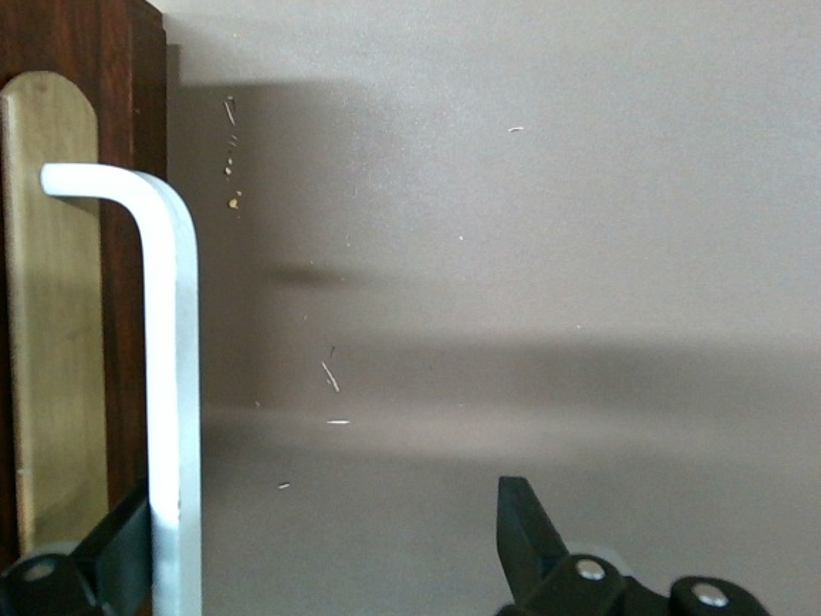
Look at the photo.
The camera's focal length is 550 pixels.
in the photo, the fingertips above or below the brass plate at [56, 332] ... Below
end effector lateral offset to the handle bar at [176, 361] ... Left by 0.033 m
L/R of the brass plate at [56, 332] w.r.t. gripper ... Left
